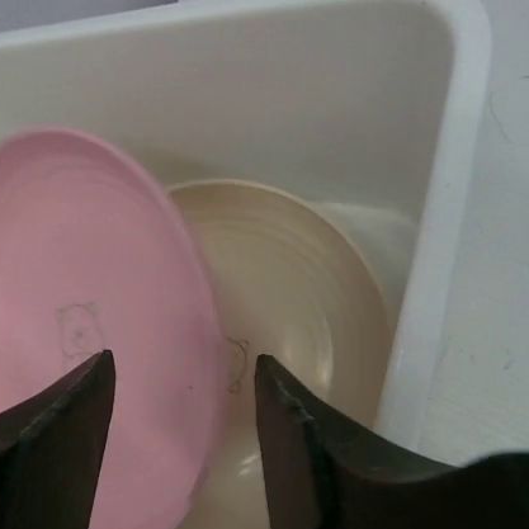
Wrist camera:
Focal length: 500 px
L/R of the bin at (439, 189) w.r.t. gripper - Right
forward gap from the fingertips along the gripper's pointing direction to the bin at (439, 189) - 4.0 centimeters
